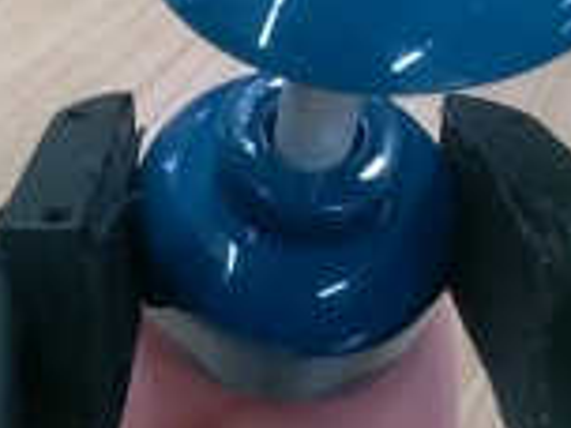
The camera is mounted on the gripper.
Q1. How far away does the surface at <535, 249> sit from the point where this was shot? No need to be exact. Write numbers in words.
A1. eight centimetres

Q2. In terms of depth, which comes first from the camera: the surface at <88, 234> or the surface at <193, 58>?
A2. the surface at <88, 234>

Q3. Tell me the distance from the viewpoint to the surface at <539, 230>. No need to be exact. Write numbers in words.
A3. eight centimetres

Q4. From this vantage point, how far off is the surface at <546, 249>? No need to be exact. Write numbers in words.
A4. eight centimetres

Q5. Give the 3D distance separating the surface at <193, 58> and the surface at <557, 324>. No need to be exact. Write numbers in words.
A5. twenty-three centimetres

